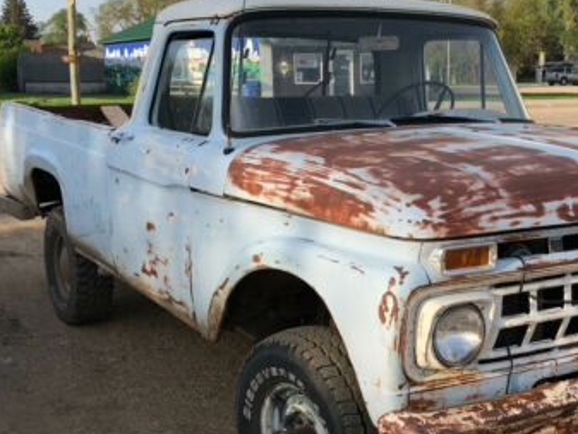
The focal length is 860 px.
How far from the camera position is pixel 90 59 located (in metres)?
45.6

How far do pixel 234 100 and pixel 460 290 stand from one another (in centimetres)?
162

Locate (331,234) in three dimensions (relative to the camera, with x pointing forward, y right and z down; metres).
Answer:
(2.86, 0.14, 0.06)

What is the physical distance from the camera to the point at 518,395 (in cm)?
269

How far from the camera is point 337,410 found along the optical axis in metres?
2.81

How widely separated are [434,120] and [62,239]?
2928 mm

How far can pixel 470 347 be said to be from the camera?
2.62m

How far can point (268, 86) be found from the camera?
389cm

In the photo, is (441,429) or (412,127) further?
(412,127)

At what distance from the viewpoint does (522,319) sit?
2.69 m

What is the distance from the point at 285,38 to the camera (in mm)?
3997

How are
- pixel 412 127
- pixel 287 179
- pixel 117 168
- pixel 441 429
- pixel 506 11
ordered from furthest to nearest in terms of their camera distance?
pixel 506 11, pixel 117 168, pixel 412 127, pixel 287 179, pixel 441 429

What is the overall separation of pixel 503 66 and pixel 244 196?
1.98 m

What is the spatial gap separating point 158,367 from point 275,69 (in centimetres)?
208

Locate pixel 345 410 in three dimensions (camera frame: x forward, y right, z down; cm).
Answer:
(280, 19, 64)

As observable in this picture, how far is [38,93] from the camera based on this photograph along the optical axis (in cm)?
4241

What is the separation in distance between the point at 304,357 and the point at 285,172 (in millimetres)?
676

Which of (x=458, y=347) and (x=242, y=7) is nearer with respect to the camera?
(x=458, y=347)

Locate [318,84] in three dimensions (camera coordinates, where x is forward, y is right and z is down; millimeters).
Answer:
(4004, 138, -609)

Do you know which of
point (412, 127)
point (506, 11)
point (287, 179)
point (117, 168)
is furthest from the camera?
point (506, 11)

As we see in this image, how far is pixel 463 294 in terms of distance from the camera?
8.49ft

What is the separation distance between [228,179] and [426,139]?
81 centimetres
